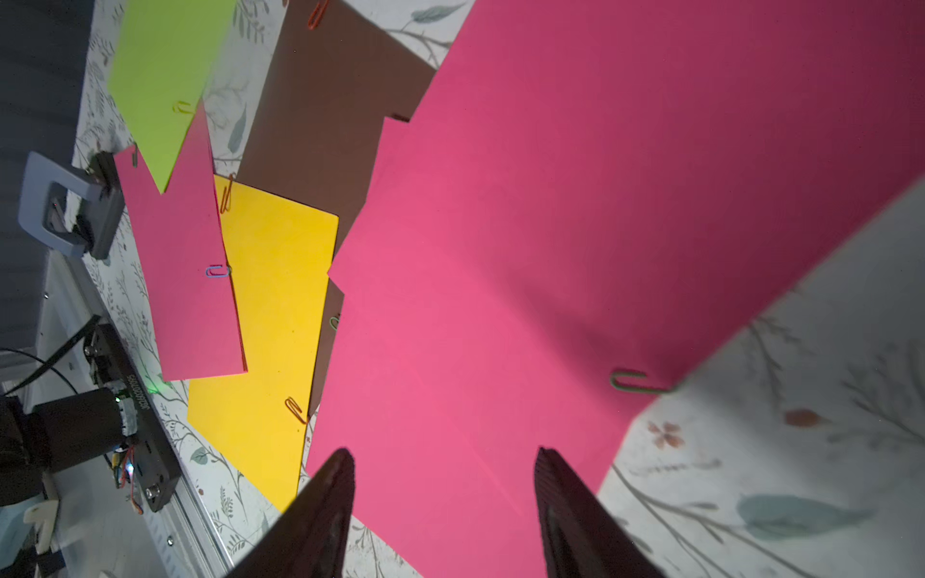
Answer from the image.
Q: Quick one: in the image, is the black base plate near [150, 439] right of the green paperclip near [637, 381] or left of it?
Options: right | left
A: left
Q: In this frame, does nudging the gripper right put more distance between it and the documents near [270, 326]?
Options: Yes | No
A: Yes
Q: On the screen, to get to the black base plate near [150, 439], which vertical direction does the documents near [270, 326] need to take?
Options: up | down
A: down
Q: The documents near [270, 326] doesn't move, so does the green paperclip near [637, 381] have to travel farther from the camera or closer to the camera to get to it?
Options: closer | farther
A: farther
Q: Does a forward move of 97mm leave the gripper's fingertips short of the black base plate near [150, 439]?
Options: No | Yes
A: Yes
